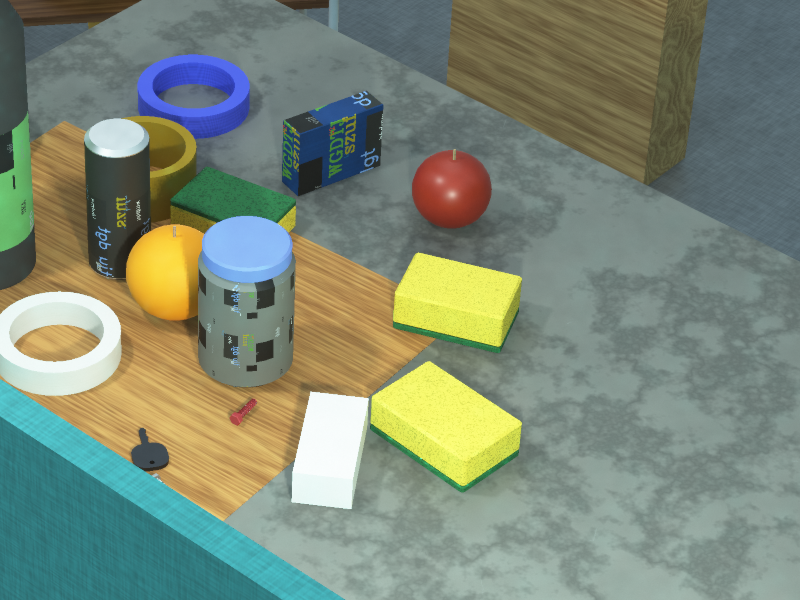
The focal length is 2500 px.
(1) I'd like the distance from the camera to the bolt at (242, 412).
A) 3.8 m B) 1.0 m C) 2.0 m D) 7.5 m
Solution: C
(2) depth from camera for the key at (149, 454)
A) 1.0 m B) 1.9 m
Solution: B
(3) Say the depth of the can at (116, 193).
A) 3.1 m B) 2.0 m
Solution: B
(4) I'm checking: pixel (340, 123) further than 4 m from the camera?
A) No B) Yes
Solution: A
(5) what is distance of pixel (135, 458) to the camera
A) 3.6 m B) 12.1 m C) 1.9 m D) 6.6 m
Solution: C
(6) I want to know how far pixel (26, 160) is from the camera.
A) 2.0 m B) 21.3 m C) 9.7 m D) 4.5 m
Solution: A
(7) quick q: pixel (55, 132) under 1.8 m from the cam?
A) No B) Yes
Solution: A
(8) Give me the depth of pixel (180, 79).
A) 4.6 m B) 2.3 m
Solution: B
